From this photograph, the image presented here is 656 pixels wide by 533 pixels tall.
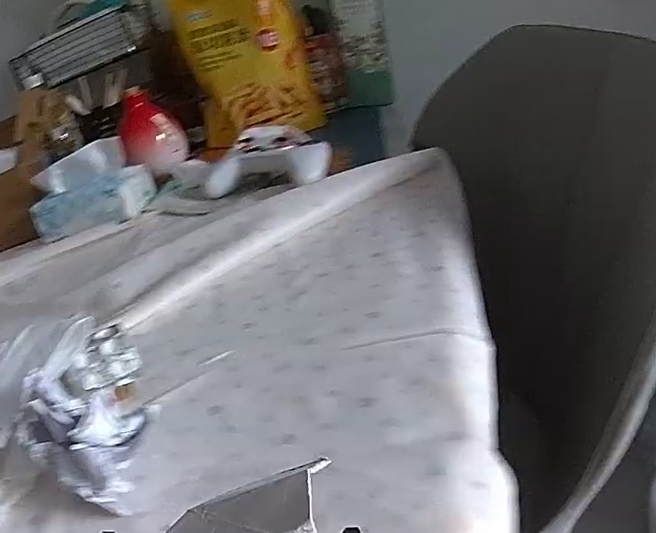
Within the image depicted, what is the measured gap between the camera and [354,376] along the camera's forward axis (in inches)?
12.37

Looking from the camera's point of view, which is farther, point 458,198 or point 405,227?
point 458,198

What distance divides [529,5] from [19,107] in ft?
2.882

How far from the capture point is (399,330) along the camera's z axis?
0.349 metres

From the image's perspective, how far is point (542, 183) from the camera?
612mm

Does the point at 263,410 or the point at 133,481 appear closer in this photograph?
the point at 133,481

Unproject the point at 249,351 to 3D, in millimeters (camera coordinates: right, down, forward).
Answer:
(-52, 56, 355)

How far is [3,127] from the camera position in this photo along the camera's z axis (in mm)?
680

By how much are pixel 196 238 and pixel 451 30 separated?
73.1 centimetres

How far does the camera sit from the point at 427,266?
0.421 meters

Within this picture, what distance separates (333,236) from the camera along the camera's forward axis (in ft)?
1.594

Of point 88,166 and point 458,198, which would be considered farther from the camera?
point 88,166

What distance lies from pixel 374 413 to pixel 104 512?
0.156 m

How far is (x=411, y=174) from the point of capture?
56.6 centimetres

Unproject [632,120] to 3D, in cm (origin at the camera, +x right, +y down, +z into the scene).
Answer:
(30.3, -16.0, 46.8)

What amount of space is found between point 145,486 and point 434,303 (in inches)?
8.80

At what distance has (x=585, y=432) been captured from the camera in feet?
1.529

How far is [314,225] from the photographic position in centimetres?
51.1

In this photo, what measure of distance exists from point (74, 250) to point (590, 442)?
593 millimetres

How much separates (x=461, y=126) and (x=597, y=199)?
0.744 feet

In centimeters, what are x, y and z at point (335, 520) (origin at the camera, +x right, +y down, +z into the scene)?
(0.6, 11.2, 22.6)

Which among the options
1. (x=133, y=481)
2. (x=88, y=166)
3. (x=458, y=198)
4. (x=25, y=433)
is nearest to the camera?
(x=25, y=433)

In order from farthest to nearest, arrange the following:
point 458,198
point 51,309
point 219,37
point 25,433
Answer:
point 219,37 → point 458,198 → point 51,309 → point 25,433
